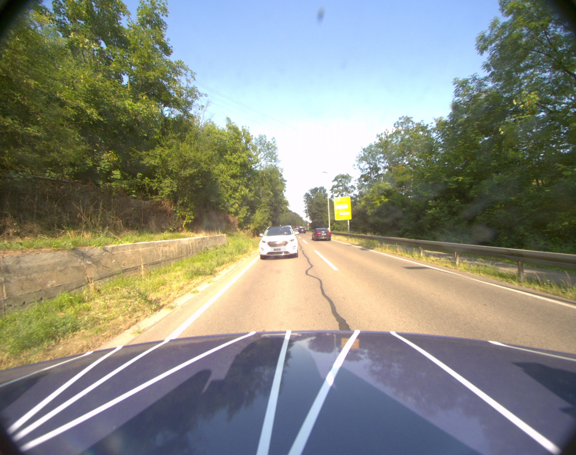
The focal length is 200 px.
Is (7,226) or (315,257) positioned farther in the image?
(315,257)

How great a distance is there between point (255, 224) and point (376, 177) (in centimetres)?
2791

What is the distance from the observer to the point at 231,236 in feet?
59.1

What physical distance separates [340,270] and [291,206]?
48.6 m

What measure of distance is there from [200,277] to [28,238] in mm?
4411

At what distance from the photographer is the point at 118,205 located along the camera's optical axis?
8.54m

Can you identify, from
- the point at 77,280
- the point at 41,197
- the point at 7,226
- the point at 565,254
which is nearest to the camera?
the point at 77,280

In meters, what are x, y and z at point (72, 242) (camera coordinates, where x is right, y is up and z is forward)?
(-6.49, -0.37, 6.06)

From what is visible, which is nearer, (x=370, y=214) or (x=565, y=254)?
(x=565, y=254)

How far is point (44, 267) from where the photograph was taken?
399 centimetres

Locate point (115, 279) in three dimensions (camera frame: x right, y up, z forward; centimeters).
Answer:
(-472, -134, 549)

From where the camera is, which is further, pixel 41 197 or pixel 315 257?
pixel 315 257

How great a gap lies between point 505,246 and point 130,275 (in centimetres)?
1426

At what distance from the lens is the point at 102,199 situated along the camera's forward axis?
7792 mm

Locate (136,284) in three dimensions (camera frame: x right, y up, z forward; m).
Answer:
(-4.46, -1.61, 5.92)

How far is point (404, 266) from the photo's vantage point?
26.1 ft

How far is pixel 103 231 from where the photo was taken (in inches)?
300

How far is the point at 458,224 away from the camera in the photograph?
11255 mm

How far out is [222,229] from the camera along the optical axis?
1739 centimetres

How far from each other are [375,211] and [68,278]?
69.2ft

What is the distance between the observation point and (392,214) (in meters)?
21.3

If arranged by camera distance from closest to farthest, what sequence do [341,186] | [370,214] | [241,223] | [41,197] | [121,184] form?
[41,197], [121,184], [370,214], [241,223], [341,186]

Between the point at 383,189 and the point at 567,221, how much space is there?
14053mm
